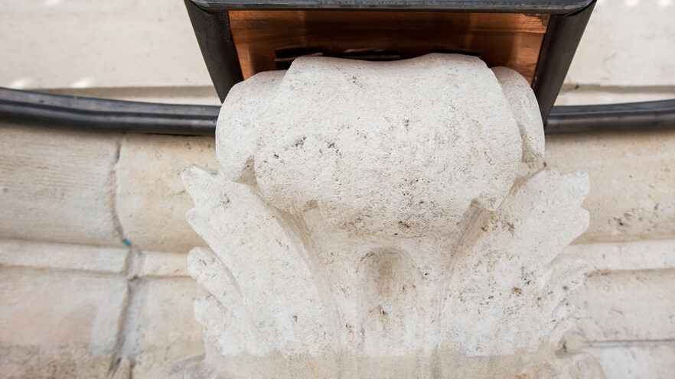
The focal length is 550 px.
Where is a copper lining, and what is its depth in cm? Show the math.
Position in the image: (386, 36)
Endpoints: (233, 36), (542, 36)
Apparent size = 542 - 233 = 309 px
Physical size: about 30.2 cm
Distance from the camera = focal length * physical size / apparent size = 550 * 30.2 / 309 = 53.8 cm
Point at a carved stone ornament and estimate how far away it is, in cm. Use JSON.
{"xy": [387, 251], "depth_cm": 56.4}
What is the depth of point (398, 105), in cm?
47.7
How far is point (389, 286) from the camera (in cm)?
57.3
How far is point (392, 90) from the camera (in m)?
0.49
